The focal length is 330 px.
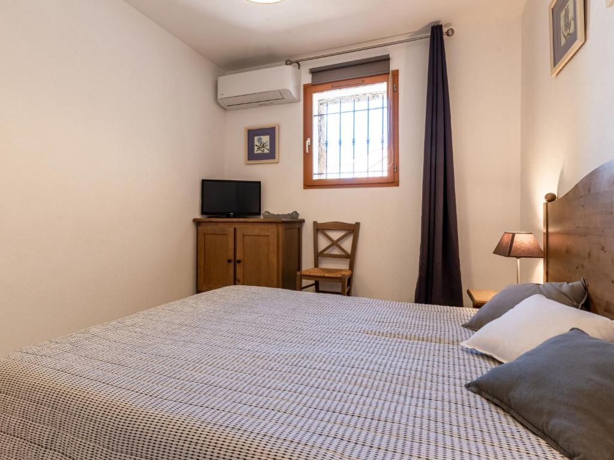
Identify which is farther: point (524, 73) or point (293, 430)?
point (524, 73)

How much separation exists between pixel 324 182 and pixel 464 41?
1.78 m

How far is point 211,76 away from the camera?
363cm

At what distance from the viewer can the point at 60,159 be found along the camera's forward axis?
2.20 metres

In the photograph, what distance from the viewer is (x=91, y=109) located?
2.40 m

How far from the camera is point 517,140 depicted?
2.83 meters

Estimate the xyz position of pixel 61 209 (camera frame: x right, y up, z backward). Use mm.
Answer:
(-1649, 139, -2207)

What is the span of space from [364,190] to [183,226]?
1.84 m

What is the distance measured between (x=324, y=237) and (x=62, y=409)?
271cm

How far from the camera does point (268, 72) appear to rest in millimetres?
3355

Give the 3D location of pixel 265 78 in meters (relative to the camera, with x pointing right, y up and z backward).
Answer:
(-0.42, 1.55, -3.36)

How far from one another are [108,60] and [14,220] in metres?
1.38

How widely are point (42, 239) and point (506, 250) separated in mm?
2936

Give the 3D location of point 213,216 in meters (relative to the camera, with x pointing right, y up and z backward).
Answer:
(-1.02, 0.15, -3.58)

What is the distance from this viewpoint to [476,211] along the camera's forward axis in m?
2.94

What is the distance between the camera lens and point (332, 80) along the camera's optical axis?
336 cm

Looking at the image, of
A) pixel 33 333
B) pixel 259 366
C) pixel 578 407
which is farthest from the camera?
pixel 33 333

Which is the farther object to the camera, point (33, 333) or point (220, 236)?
point (220, 236)

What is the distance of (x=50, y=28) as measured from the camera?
6.95ft

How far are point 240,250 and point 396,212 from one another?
1.57m

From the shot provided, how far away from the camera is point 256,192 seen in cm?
361

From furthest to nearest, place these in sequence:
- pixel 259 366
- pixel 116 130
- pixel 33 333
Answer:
pixel 116 130 > pixel 33 333 > pixel 259 366
